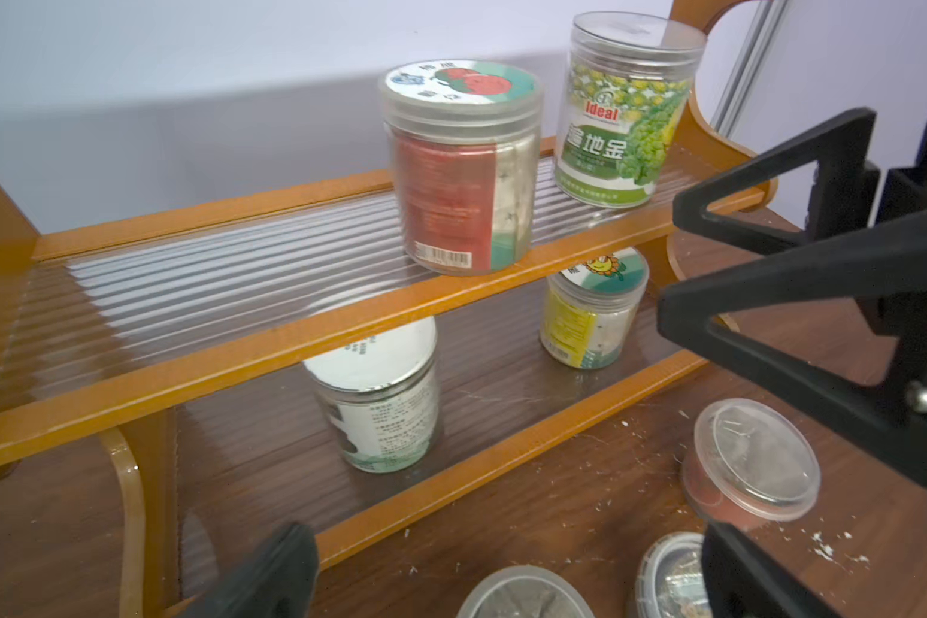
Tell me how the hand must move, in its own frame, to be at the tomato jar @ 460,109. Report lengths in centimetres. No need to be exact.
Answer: Move the gripper 2 cm to the left, 8 cm up and 13 cm forward.
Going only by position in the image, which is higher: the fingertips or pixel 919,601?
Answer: In the image, the fingertips appear higher than pixel 919,601.
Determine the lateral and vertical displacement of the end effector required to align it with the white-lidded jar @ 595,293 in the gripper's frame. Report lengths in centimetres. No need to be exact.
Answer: The alignment correction needed for the white-lidded jar @ 595,293 in gripper coordinates is 7 cm to the right and 5 cm down.
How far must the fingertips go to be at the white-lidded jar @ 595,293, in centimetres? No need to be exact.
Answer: It measures 24 cm.
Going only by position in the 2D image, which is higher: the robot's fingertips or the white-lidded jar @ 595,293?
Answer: In the 2D image, the white-lidded jar @ 595,293 appears higher than the robot's fingertips.
